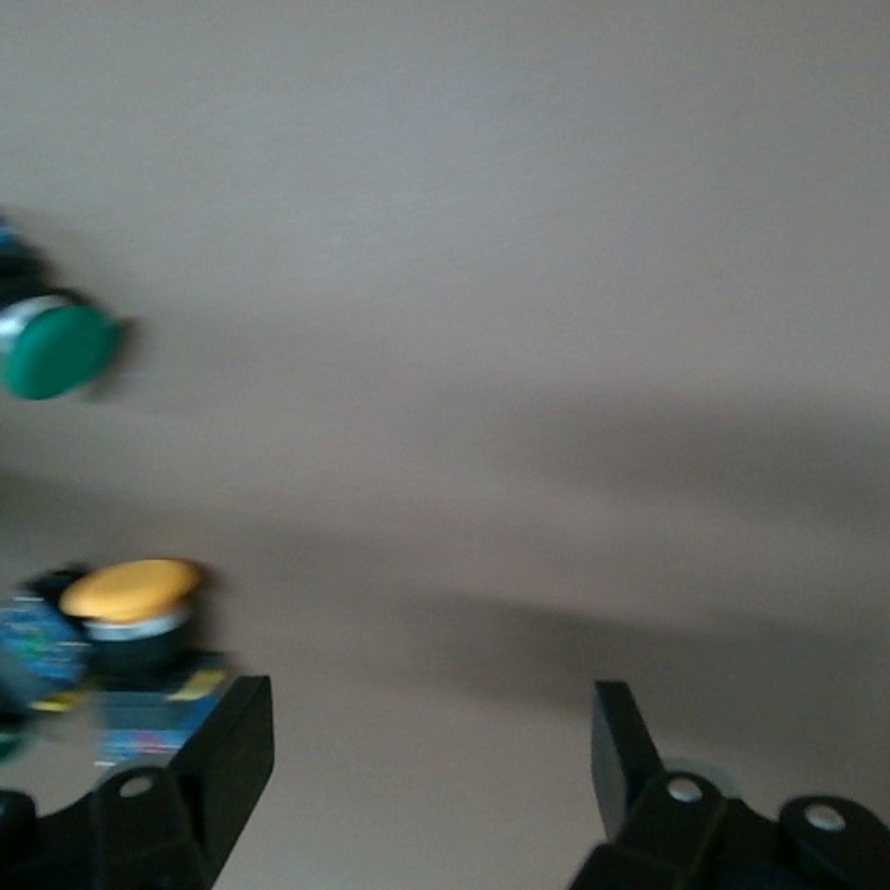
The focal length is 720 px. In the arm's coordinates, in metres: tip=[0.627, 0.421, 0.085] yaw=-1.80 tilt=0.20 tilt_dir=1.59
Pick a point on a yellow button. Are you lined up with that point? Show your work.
Yellow button: pixel (128, 592)
Spot straight below the gripper: (499, 578)
Gap right in the image ≈ -0.124 m
Gap up in the image ≈ -0.001 m
Image right, in the arm's axes = (cos(yaw), sin(yaw)) = (cos(-1.80), sin(-1.80)) = (-0.227, -0.974)
Image up, in the arm's axes = (-sin(yaw), cos(yaw)) = (0.974, -0.227)
Move = gap right * image right + gap up * image up = -0.124 * (-0.227, -0.974) + (-0.001) * (0.974, -0.227) = (0.027, 0.121) m
Goal = tip + move = (0.627, 0.421) + (0.027, 0.121) = (0.654, 0.542) m
Distance to move = sqrt(0.027^2 + 0.121^2) = 0.124 m
Lined up (within 0.02 m)? 0.124 >= 0.02, so no
